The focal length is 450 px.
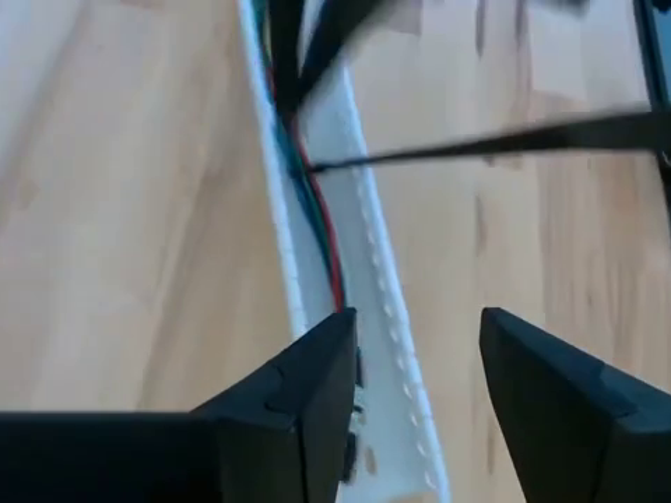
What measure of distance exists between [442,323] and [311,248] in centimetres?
8.4

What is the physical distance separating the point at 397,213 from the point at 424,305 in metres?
0.06

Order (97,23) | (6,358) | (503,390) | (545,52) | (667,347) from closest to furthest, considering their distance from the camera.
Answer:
(503,390)
(6,358)
(667,347)
(97,23)
(545,52)

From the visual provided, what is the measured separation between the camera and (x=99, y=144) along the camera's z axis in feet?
0.88

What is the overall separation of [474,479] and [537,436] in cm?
16.7

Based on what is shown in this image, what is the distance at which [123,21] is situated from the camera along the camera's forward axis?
0.986 ft

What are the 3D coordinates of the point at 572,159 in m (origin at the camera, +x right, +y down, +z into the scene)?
(0.162, -0.062, 0.296)

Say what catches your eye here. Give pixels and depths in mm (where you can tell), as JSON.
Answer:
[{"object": "channel", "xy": [387, 350], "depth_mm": 238}, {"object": "cables", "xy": [318, 224]}]

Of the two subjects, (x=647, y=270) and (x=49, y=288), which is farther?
(x=647, y=270)

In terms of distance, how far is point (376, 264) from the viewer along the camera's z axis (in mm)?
256

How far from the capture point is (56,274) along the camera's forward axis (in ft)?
0.78

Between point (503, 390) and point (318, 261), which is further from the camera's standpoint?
point (318, 261)

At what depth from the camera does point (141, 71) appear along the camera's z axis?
0.29 m

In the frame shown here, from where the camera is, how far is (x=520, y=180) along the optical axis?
28.6cm

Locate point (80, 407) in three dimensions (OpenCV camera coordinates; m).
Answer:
(-0.117, 0.072, 0.216)

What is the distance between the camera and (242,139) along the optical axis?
0.909 ft

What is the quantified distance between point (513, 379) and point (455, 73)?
10.94 inches

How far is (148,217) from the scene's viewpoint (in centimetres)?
25.3
